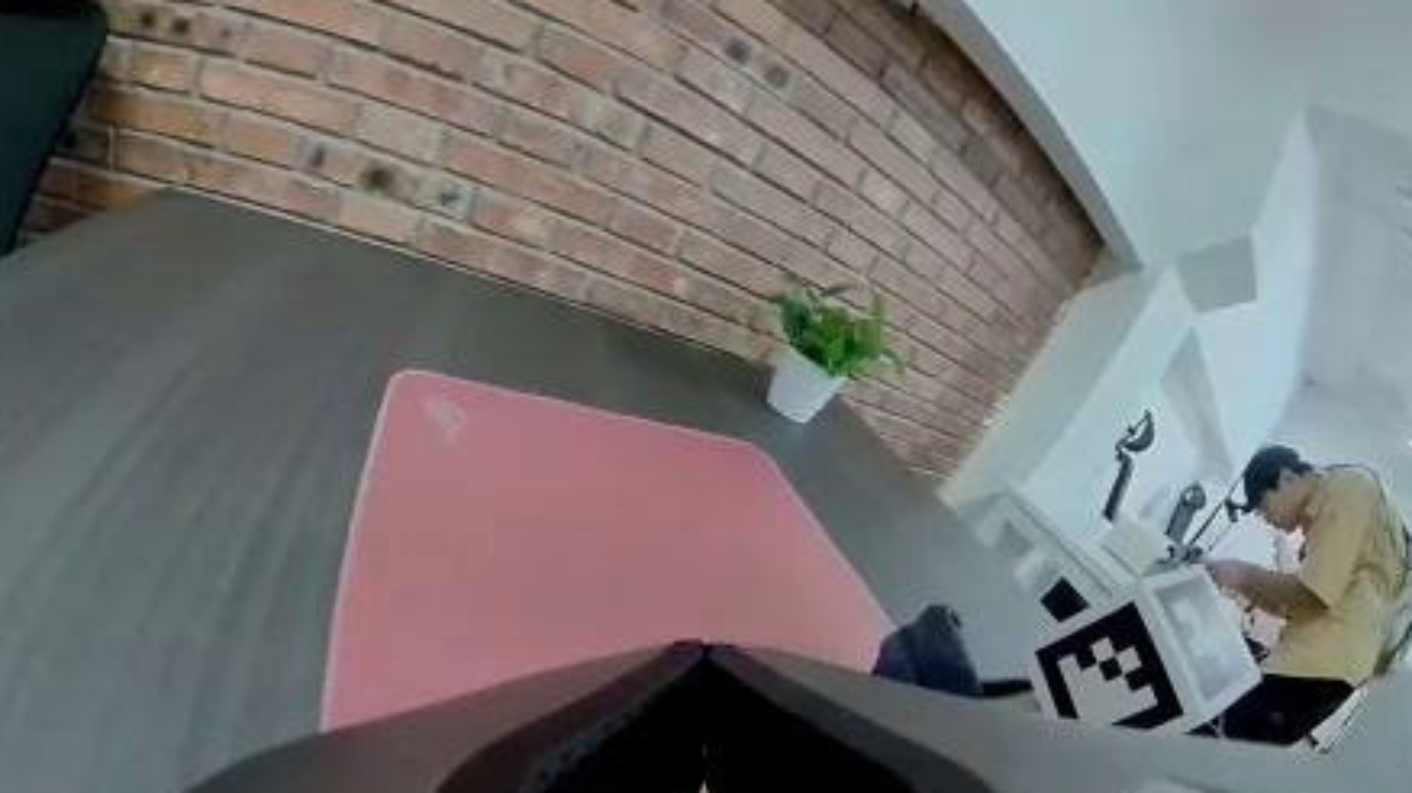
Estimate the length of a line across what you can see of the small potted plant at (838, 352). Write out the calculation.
Actual size ~ 15.2 cm
Edges: (787, 349), (890, 356)
Apparent size = sqrt((890 - 787)**2 + (356 - 349)**2) = 103 px
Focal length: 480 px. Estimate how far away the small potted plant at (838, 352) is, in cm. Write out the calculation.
Depth = focal length * actual size / apparent size = 480 * 15.2 / 103 = 70.8 cm
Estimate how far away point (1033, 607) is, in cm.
55.7
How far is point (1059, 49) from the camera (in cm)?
60.3
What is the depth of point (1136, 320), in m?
1.010
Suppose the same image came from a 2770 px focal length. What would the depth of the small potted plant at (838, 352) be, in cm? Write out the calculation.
Depth = focal length * actual size / apparent size = 2770 * 15.2 / 103 = 408.8 cm
